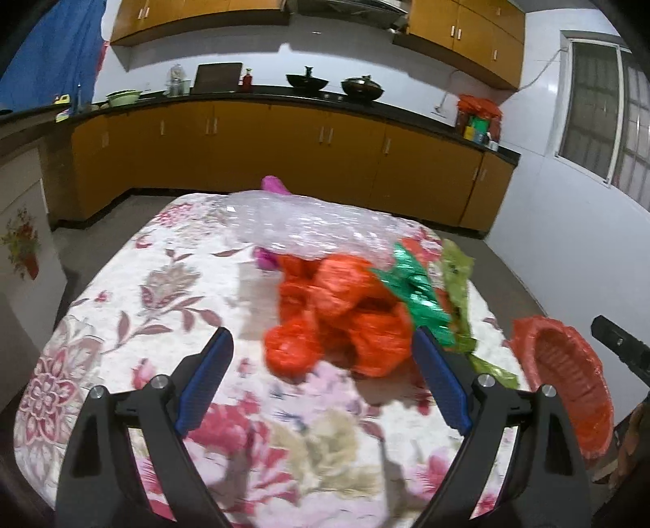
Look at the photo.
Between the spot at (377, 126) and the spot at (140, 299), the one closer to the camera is the spot at (140, 299).
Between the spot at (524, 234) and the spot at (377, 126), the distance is 1.34 meters.
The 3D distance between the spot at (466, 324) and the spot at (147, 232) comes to 0.45 meters.
